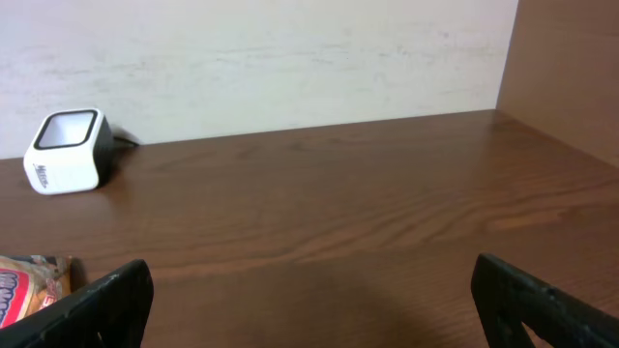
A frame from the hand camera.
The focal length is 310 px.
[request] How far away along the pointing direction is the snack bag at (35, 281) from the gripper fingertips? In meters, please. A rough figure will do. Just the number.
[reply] 0.12
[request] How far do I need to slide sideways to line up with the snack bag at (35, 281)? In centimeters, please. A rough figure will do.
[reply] left: 22
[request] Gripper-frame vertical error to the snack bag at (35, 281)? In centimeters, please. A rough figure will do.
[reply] down: 11
